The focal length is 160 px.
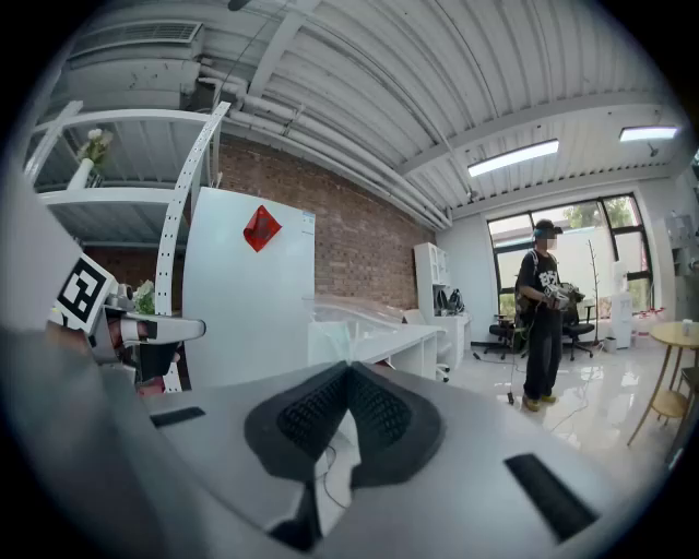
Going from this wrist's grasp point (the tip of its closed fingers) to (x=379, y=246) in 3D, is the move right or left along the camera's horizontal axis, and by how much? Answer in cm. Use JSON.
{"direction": "right", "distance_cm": 35.2}

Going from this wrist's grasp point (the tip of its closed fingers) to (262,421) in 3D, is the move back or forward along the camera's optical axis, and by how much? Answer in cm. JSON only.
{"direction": "back", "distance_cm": 6.1}

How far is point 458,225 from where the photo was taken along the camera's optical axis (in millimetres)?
3106

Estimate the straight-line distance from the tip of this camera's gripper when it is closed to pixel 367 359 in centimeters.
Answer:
94.8

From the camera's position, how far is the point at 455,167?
1927mm

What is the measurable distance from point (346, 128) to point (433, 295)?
2.444 meters

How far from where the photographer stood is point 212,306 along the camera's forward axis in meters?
0.467

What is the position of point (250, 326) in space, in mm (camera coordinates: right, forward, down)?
(-378, 545, 169)

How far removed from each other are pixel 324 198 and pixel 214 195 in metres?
1.247

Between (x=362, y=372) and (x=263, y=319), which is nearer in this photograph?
(x=362, y=372)

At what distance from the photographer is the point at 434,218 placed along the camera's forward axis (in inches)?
111.51

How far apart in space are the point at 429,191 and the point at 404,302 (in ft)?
6.696

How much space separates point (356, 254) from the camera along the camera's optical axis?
70.15 inches

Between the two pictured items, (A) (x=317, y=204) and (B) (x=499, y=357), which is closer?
(A) (x=317, y=204)

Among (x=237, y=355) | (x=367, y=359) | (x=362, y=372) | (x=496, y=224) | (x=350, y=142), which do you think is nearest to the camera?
(x=362, y=372)

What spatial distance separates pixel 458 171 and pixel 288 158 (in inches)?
94.53

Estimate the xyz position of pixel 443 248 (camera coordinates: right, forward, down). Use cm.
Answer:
(200.6, 331.8, -73.0)

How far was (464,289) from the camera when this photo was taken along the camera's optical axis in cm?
298.6

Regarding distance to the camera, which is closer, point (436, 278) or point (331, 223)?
point (331, 223)

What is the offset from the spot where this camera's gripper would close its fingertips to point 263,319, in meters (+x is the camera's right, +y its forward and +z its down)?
(-0.334, 0.474, 0.092)

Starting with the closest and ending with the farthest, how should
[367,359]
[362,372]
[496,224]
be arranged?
1. [362,372]
2. [367,359]
3. [496,224]

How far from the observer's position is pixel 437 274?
2.496m

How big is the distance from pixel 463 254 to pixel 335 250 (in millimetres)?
2862

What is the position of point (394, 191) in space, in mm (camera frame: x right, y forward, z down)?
(577, 2054, -1231)

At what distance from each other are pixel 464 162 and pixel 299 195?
2.293m

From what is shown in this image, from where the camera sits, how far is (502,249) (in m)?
2.630

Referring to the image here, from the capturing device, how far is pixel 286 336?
0.634 meters
